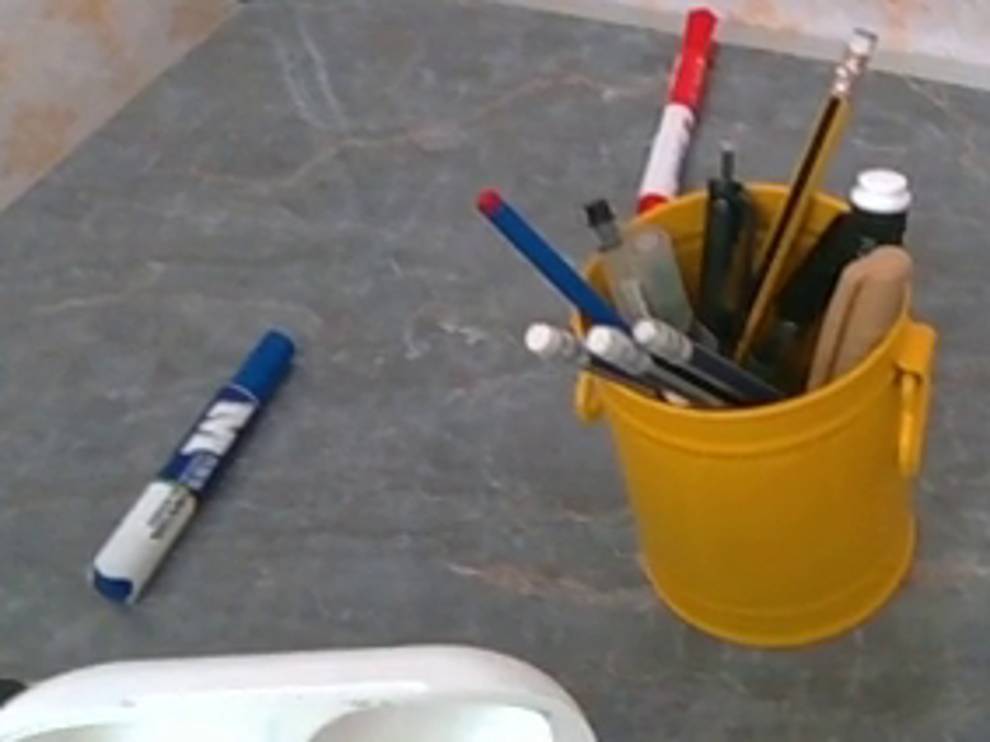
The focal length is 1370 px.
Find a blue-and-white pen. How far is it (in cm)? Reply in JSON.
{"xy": [169, 502], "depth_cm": 51.5}
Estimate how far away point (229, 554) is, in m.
0.513
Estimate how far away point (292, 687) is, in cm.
12.6
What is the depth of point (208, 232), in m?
0.659
